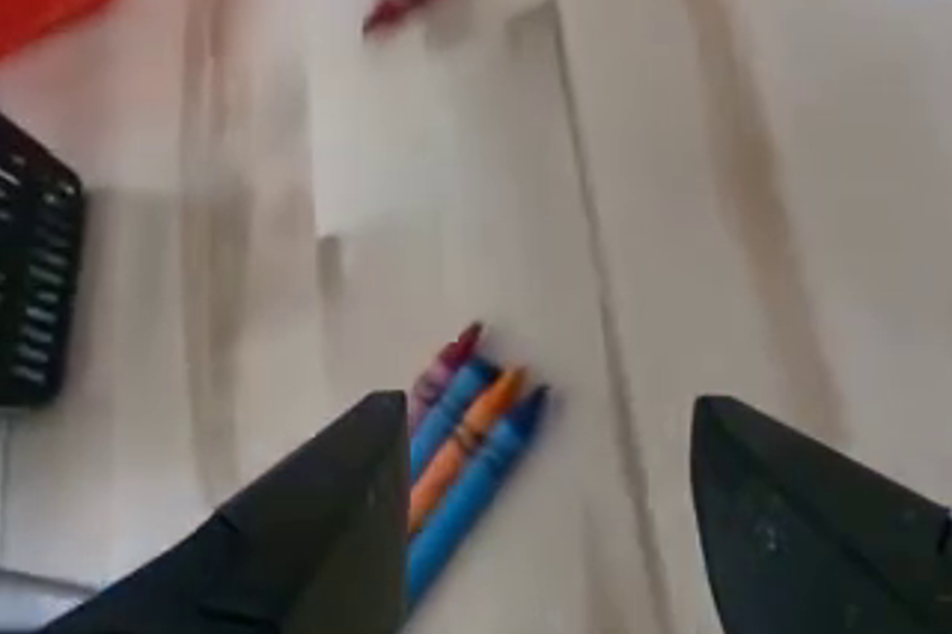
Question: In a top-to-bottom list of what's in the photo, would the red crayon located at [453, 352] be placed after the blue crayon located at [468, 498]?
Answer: no

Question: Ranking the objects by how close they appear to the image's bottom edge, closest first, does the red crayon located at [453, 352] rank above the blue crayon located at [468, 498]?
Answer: no

